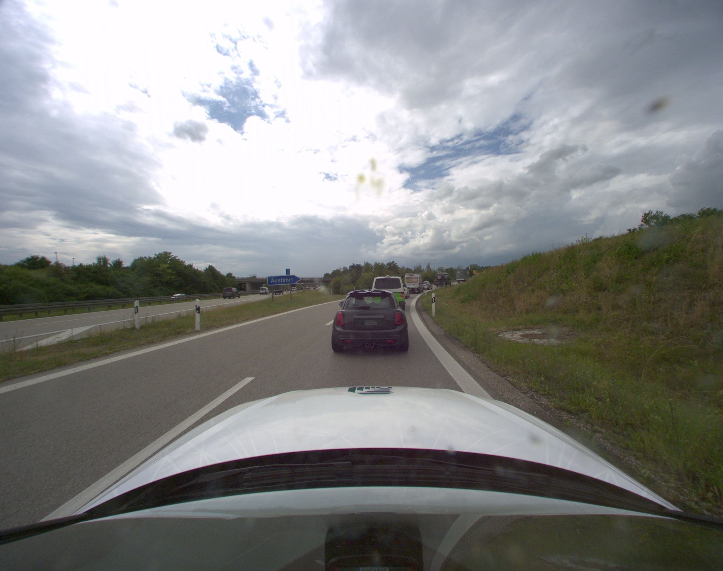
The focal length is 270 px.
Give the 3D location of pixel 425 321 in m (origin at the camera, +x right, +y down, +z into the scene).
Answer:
(2.43, 1.53, 11.09)

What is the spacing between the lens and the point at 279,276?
92.7 feet

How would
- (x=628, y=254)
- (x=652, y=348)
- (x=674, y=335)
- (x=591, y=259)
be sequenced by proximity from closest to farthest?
1. (x=652, y=348)
2. (x=674, y=335)
3. (x=628, y=254)
4. (x=591, y=259)

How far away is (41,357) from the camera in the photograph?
18.9 feet

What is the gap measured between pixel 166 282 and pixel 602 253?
86.3 meters

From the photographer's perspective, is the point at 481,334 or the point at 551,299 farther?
the point at 551,299

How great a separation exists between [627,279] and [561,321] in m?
2.29

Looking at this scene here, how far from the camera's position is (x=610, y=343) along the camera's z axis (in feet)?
19.3

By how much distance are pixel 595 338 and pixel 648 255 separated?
450 cm

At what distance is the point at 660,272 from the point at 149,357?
13266 millimetres

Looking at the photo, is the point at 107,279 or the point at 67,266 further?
the point at 107,279

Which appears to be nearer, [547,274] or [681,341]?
[681,341]

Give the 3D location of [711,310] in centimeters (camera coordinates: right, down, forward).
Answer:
(709, 55, 556)

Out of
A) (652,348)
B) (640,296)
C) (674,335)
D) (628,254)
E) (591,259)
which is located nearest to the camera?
(652,348)

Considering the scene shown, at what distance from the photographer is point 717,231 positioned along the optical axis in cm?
735

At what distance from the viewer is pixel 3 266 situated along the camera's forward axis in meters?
40.2

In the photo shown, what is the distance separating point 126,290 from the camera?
170 ft

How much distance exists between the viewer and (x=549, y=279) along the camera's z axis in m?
12.2

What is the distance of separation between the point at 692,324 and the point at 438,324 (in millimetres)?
6051

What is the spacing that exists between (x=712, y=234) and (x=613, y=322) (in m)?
3.86

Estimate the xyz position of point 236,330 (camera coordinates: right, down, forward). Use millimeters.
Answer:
(-4581, 1605, 9497)

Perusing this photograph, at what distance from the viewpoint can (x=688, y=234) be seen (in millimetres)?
8048

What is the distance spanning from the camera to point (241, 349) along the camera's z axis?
21.9 feet
